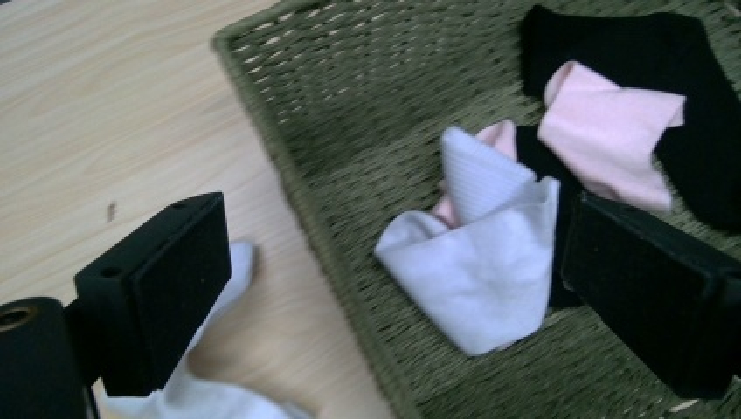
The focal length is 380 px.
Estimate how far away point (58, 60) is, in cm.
31.2
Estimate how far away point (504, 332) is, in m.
0.236
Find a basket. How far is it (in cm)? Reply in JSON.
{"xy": [360, 74], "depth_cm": 26.2}
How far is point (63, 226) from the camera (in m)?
0.279
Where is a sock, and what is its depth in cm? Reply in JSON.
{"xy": [469, 269], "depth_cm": 23.5}
